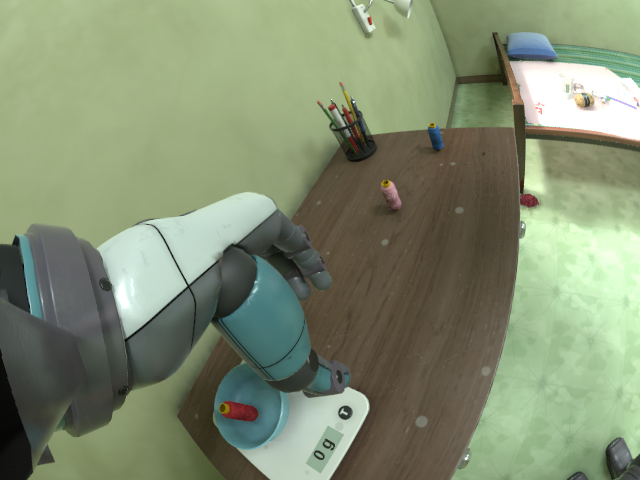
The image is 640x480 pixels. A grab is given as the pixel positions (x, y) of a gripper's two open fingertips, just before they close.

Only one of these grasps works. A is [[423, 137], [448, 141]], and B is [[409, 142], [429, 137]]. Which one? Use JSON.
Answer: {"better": "A", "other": "finger_hits_object"}

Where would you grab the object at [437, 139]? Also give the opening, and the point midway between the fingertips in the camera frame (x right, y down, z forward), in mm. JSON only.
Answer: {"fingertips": [[425, 140], [446, 136]], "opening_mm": 45, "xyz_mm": [231, -202, 453]}

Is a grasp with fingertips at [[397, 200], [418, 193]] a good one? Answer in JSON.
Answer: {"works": false, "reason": "finger_hits_object"}

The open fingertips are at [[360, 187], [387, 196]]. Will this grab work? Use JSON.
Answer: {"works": false, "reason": "finger_hits_object"}

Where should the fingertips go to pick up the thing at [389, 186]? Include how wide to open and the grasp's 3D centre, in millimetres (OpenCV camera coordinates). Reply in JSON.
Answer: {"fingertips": [[379, 201], [403, 191]], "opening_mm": 44, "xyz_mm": [120, -72, 416]}

